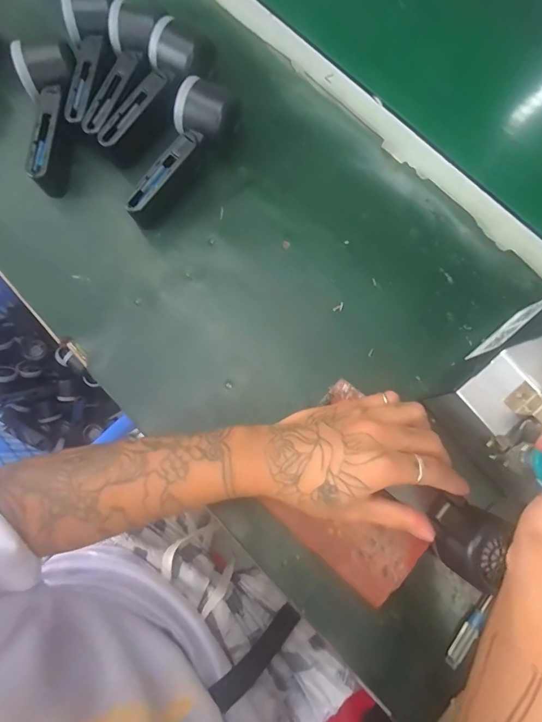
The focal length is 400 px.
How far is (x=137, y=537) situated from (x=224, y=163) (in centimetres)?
45.2

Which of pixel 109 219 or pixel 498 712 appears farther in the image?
pixel 109 219

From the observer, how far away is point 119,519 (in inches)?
11.89

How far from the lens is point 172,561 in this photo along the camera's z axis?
0.474m

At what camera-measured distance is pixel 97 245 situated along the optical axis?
468mm

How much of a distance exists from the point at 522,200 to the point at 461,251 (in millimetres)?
852

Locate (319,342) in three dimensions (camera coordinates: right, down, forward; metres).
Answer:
(0.050, -0.019, 0.409)

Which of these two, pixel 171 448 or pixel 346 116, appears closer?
pixel 171 448

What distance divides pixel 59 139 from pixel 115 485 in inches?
13.92

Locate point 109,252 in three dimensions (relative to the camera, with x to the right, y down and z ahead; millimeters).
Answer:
(-192, -129, 470)

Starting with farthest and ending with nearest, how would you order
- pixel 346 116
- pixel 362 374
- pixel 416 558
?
pixel 346 116
pixel 362 374
pixel 416 558

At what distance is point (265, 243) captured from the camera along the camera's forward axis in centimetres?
42.7

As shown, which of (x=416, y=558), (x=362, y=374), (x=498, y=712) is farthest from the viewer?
(x=362, y=374)

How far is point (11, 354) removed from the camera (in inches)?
39.13

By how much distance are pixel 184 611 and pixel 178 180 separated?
47.8cm

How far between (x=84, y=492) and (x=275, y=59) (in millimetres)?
487

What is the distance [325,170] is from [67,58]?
29.7 cm

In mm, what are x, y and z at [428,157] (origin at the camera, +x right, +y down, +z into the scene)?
(179, -231, 449)

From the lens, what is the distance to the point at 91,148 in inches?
16.74

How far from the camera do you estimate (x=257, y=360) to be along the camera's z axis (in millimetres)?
409

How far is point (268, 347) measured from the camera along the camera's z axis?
0.410m

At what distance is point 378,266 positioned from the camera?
420 millimetres

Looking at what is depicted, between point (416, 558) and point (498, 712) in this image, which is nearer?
point (498, 712)
